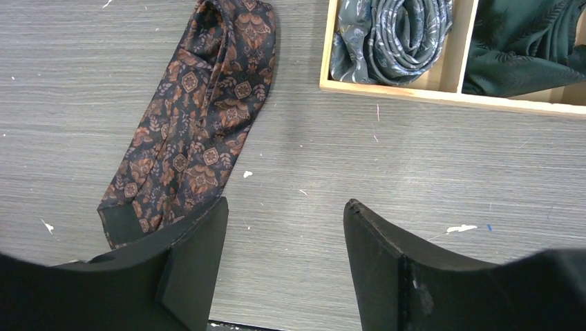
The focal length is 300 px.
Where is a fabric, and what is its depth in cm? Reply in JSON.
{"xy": [171, 176], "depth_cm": 34.4}
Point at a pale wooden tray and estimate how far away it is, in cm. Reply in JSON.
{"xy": [570, 96], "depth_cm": 24.6}
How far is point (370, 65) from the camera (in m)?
0.248
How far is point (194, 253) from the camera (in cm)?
10.0
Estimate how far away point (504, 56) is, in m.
0.211
